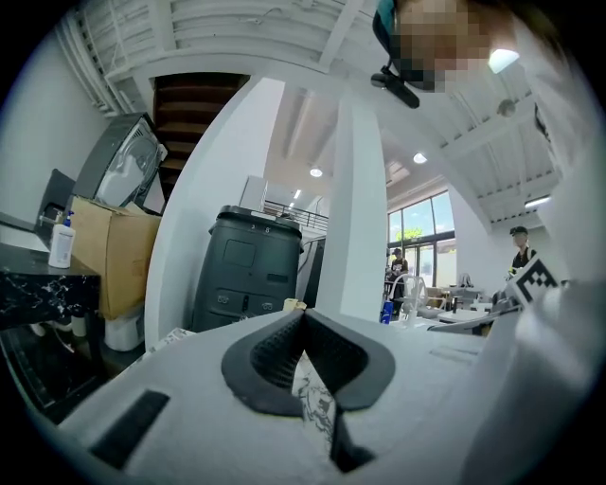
distance from camera to the spot at pixel (296, 240):
0.9 m
distance from camera to the spot at pixel (415, 256):
5.1 m
real distance the spot at pixel (419, 139) to the spot at pixel (415, 256):
4.5 m
Euclidean the spot at pixel (195, 128)–the spot at pixel (319, 260):
2.2 m
the spot at pixel (419, 139) camera distance:
3.5 m
the spot at pixel (319, 260) camera distance:
1.0 m
nearer the camera, the spot at pixel (297, 162) or the spot at pixel (224, 209):
the spot at pixel (224, 209)
3D dist the spot at pixel (296, 240) to the spot at pixel (224, 209):
0.4 m
